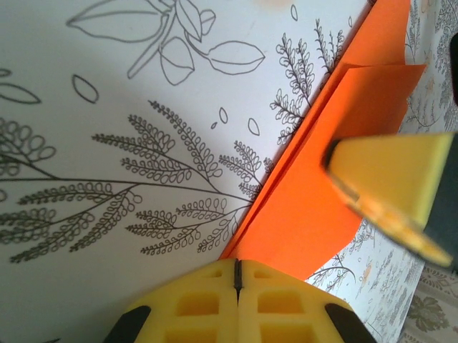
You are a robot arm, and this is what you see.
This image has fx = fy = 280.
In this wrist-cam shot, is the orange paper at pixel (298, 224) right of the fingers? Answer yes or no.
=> yes
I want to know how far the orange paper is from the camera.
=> 11.9cm.
